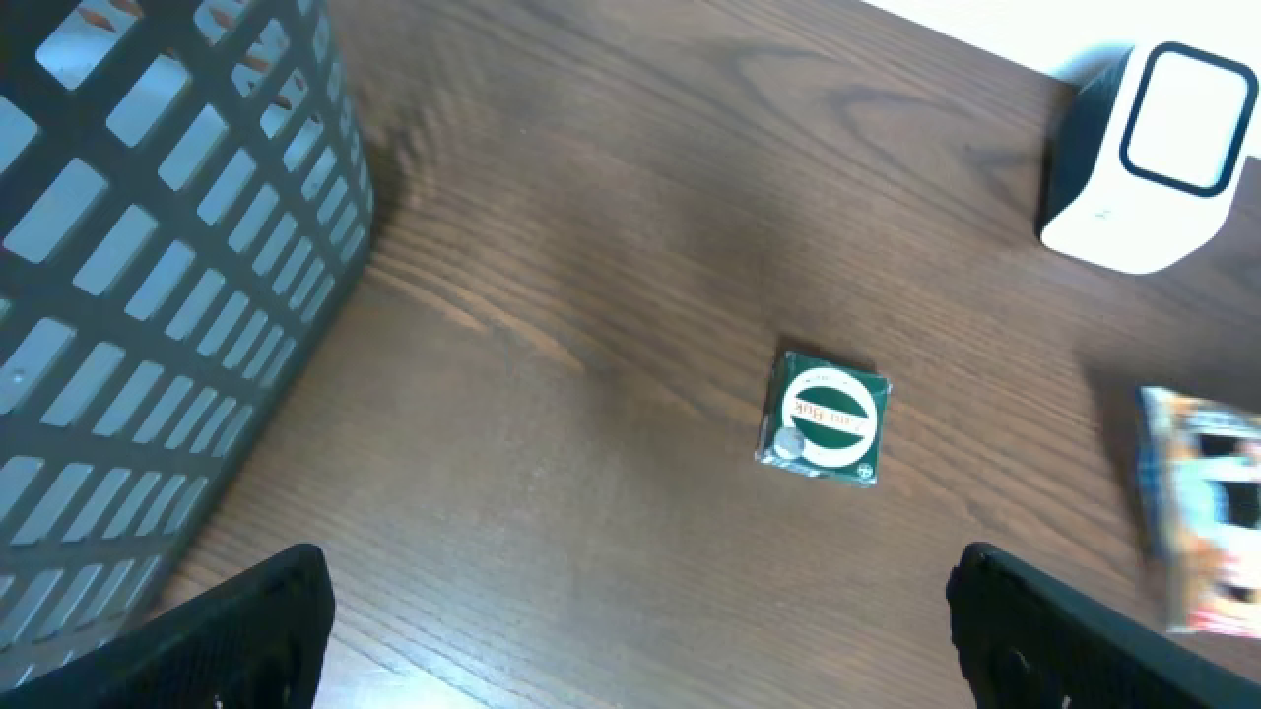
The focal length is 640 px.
[INFO] the green packet width, estimated: 6.4 cm
